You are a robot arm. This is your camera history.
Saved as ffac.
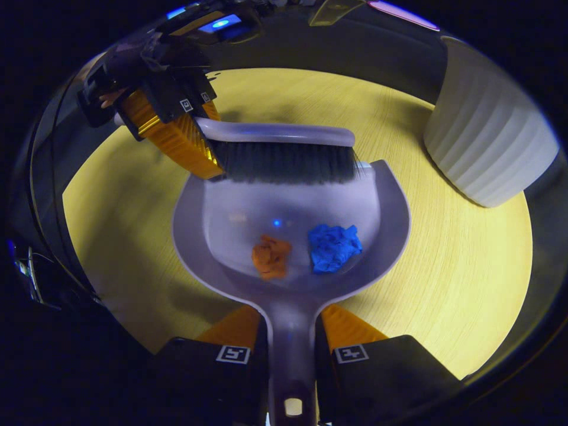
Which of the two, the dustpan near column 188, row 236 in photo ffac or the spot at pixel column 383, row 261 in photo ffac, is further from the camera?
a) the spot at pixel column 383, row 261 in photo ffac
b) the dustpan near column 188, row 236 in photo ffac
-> b)
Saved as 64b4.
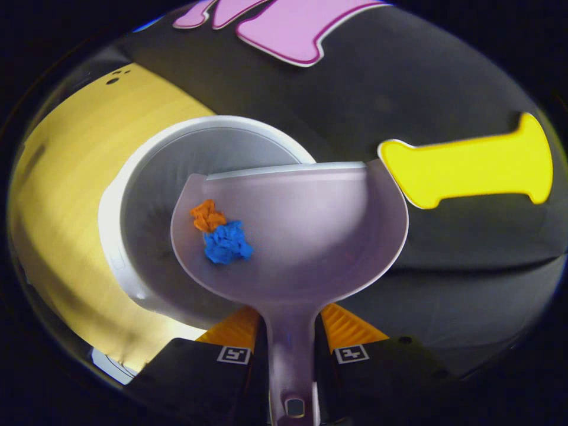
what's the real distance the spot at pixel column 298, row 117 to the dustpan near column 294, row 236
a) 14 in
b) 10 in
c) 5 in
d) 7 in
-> b)
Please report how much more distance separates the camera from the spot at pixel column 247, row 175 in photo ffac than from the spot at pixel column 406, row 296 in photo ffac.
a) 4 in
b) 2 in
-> b)
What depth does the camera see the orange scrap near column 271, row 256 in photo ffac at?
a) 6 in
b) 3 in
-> a)
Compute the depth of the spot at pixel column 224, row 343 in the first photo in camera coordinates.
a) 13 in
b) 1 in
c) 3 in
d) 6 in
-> c)
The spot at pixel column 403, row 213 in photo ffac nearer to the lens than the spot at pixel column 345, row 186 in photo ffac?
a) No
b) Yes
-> b)
